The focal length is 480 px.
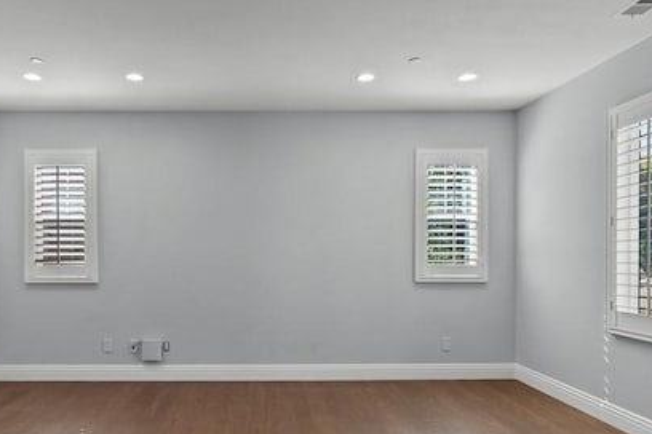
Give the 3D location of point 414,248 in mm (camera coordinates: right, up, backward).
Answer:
(860, -326, -4976)

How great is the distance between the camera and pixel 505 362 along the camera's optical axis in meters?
5.06

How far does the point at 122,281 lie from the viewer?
4548 millimetres

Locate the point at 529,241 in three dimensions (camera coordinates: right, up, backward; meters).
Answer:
(1.93, -0.26, -4.95)

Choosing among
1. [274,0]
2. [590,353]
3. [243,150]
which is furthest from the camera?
[243,150]

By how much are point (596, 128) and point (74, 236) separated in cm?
466

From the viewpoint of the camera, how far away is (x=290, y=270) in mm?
4797

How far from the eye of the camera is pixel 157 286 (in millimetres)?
4598

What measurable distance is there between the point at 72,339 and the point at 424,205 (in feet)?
12.4

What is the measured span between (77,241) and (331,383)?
9.46 ft

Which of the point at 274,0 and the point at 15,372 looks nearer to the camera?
the point at 274,0

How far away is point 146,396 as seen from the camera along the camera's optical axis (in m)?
3.98

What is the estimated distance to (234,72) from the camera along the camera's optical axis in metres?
3.79

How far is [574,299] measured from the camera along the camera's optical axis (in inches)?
169

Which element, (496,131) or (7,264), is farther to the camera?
(496,131)

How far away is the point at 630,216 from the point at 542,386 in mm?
1796

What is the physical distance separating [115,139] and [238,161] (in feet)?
4.12

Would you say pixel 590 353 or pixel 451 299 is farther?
pixel 451 299

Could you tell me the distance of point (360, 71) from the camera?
3917mm

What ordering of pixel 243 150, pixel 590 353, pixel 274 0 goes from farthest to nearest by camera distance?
pixel 243 150, pixel 590 353, pixel 274 0

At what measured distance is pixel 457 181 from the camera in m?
5.11

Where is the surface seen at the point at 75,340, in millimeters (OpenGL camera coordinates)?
(-2500, -1237, -4427)

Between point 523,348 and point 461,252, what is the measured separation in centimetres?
111
